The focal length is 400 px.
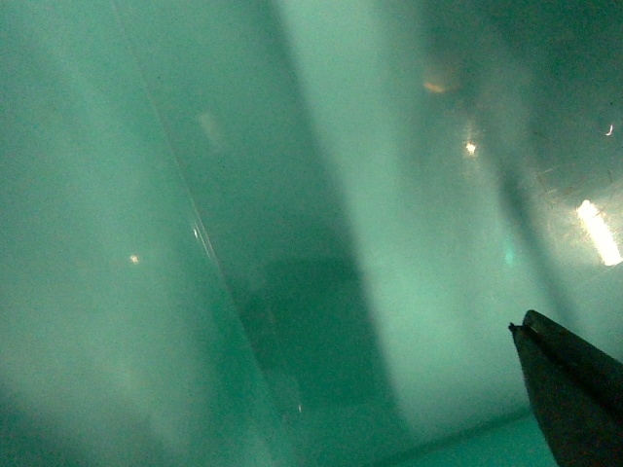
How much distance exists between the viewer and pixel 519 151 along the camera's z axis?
0.441 feet

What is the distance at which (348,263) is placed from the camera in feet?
0.460

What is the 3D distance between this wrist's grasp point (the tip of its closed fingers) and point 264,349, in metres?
0.054

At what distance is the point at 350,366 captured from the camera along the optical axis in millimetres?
146

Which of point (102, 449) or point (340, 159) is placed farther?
point (340, 159)

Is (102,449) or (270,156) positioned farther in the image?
(270,156)

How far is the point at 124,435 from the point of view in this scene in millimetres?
70

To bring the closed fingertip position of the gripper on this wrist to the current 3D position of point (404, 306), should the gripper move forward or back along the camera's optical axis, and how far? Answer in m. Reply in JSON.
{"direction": "forward", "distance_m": 0.043}

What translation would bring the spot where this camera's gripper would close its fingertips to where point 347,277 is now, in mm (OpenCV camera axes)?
(0, -10, 41)

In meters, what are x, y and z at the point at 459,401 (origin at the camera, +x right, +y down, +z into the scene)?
(0.052, 0.060, 0.148)

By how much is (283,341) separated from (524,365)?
7.9cm

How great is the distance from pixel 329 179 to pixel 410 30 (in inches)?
2.17

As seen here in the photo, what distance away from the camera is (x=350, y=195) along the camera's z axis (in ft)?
0.448

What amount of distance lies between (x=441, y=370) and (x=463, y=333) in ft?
0.054

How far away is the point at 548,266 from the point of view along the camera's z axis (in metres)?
0.140

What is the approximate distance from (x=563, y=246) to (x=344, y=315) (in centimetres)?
8.1

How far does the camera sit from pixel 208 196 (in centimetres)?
13.3

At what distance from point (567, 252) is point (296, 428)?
0.117m

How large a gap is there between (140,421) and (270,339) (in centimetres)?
6.9

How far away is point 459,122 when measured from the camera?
133 millimetres

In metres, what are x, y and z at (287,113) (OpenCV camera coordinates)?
(-0.011, -0.043, 0.131)

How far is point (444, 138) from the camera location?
0.439 ft

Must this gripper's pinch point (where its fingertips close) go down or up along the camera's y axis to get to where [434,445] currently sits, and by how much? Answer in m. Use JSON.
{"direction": "down", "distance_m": 0.055}

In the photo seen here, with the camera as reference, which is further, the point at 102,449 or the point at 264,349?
the point at 264,349

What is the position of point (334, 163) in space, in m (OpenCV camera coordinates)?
(0.004, -0.027, 0.135)
